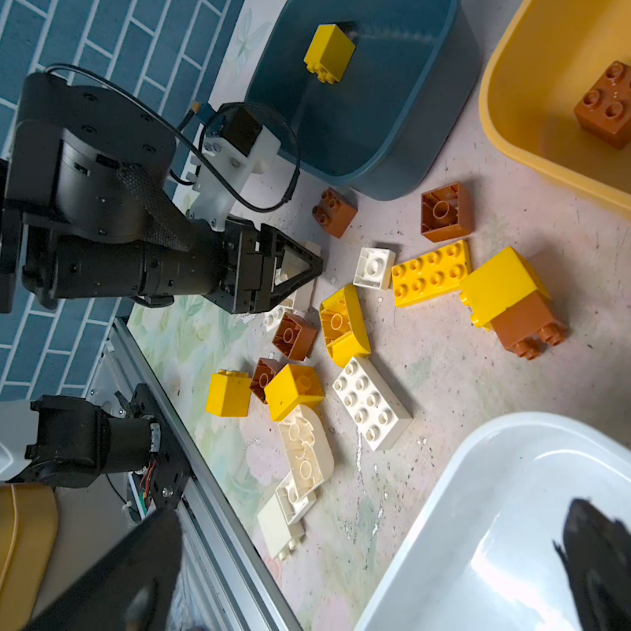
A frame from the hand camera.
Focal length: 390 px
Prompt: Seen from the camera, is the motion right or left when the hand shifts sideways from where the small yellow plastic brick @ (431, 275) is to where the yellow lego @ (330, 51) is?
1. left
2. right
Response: 1.

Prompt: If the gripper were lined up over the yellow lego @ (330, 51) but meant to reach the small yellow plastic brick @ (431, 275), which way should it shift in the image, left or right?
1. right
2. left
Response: 1.

